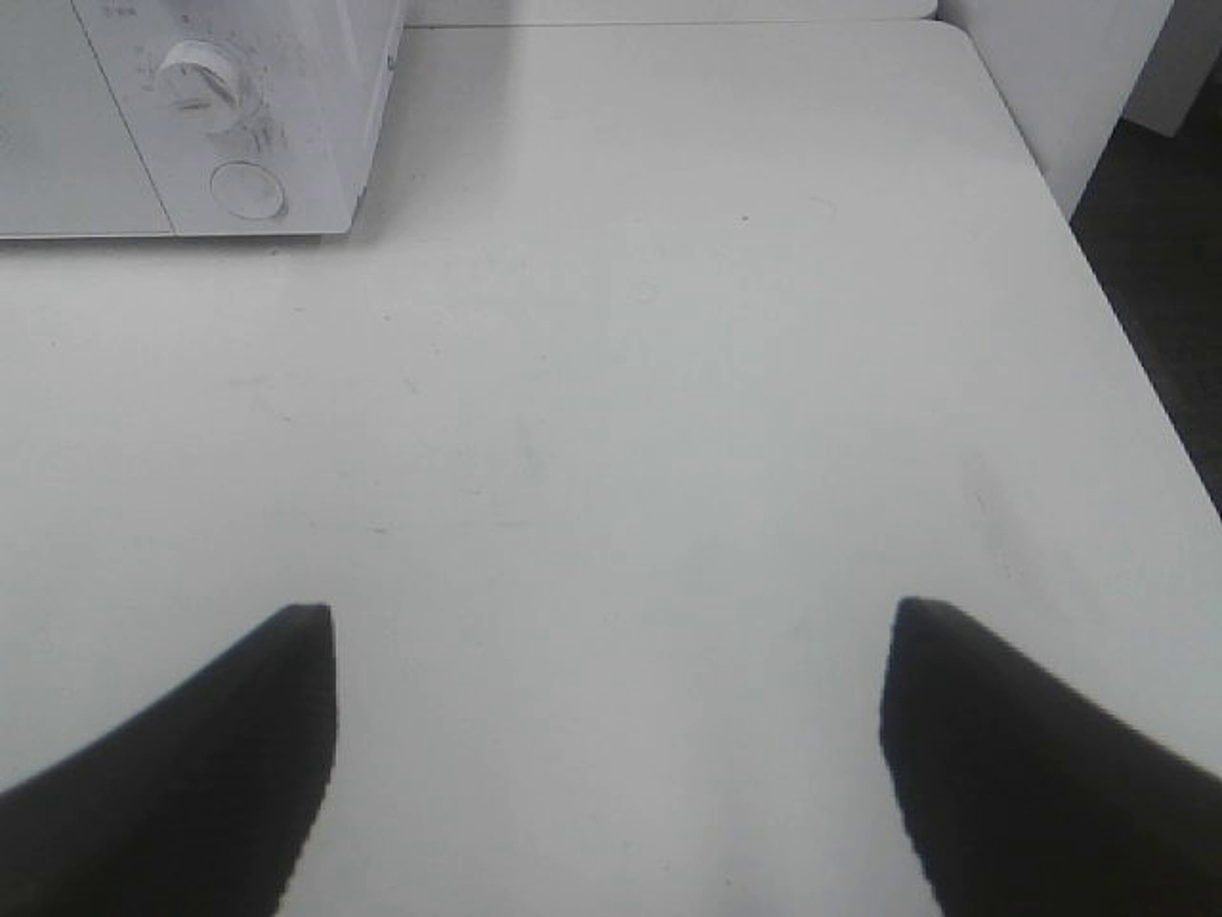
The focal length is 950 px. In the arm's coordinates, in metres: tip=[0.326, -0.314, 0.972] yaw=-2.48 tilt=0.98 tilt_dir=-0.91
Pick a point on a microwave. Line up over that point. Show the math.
Microwave: pixel (193, 106)
Spot straight below the gripper: below the picture
Offset right in the picture: about -0.183 m
Offset up in the picture: about 0.329 m
Picture right, in the arm's axes = (cos(yaw), sin(yaw)) = (cos(-2.48), sin(-2.48)) = (-0.789, -0.614)
Picture up, in the arm's axes = (-sin(yaw), cos(yaw)) = (0.614, -0.789)
Move = offset right * picture right + offset up * picture up = -0.183 * (-0.789, -0.614) + 0.329 * (0.614, -0.789) = (0.346, -0.147) m
Goal = tip + move = (0.326, -0.314) + (0.346, -0.147) = (0.672, -0.461) m
Distance to move = sqrt(0.346^2 + (-0.147)^2) = 0.376 m
Lined up before the move (within 0.02 m)? 0.376 >= 0.02, so no
